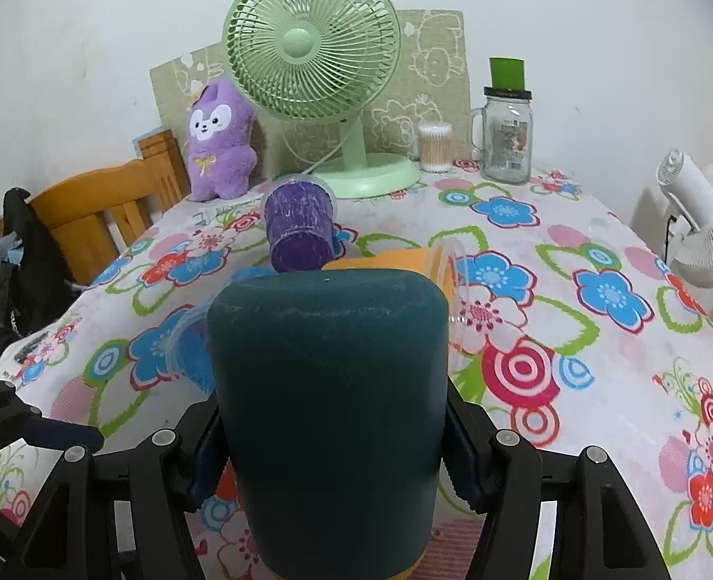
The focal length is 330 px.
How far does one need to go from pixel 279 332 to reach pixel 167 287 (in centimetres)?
30.2

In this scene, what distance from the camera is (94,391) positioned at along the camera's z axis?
0.640 feet

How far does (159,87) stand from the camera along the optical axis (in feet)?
1.58

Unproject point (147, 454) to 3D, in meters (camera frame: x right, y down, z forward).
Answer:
(-0.052, 0.042, 0.062)

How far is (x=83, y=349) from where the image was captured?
23.7cm

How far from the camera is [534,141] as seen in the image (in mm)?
520

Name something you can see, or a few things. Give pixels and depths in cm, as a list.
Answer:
- green desk fan (309, 55): 28.9 cm
- dark teal cup (331, 404): 7.3 cm
- flowered tablecloth (576, 256): 27.1 cm

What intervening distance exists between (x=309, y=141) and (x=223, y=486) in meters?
0.57

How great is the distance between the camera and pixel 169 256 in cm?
37.1

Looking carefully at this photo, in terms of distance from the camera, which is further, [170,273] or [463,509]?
[170,273]

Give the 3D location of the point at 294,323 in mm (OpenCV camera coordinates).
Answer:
(-14, 8, 74)

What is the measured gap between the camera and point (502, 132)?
1.290ft

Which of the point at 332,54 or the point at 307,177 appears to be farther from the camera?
the point at 307,177

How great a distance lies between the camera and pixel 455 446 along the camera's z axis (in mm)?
81

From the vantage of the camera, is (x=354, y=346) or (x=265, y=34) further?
(x=265, y=34)

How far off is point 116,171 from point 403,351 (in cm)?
77.3

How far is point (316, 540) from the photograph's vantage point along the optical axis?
0.07 meters

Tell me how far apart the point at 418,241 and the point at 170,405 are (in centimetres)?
26.6
